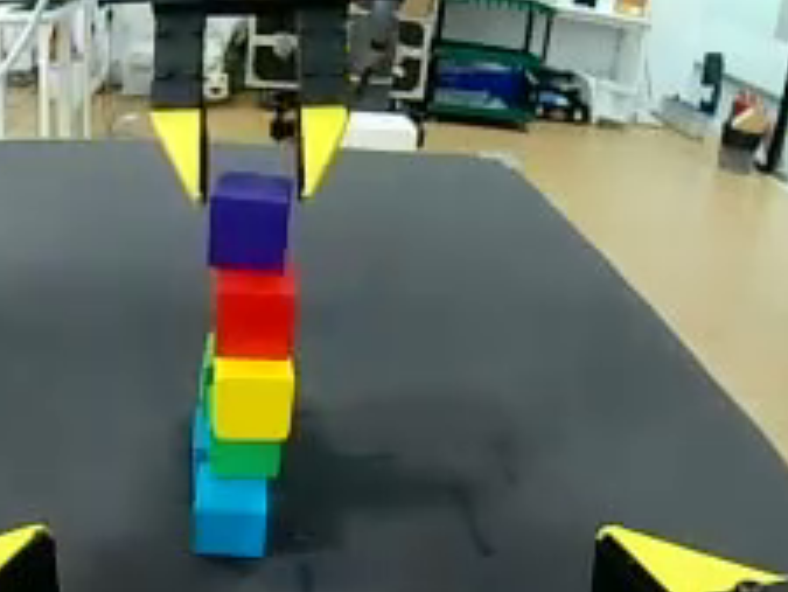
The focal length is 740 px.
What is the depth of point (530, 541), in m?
0.33
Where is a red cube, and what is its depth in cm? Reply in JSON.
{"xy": [253, 303], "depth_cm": 27.8}
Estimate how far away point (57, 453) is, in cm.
34.8
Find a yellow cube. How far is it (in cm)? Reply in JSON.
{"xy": [253, 390], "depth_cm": 28.0}
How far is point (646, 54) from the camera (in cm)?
464.5
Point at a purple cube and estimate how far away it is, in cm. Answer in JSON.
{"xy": [246, 201], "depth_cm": 27.2}
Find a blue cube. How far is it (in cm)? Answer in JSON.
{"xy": [232, 506], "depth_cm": 29.4}
